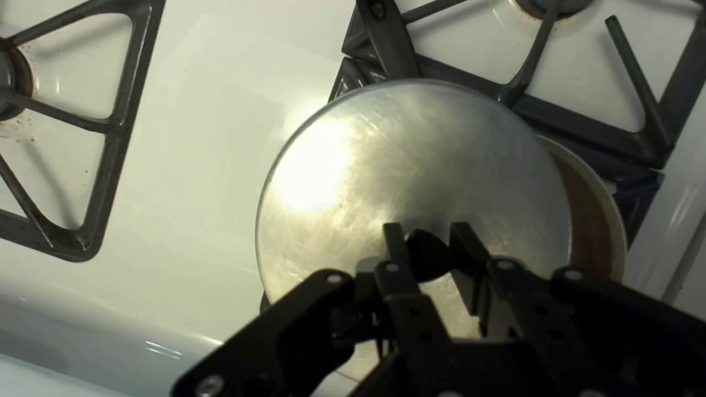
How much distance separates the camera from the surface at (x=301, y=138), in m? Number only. 0.190
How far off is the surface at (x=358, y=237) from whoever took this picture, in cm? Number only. 19.5
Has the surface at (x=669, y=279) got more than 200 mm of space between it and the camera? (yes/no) Yes
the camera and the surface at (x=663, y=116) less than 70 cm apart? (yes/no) Yes
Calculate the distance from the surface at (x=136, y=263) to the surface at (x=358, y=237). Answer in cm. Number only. 24.0
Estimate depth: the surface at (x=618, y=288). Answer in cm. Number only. 11.4
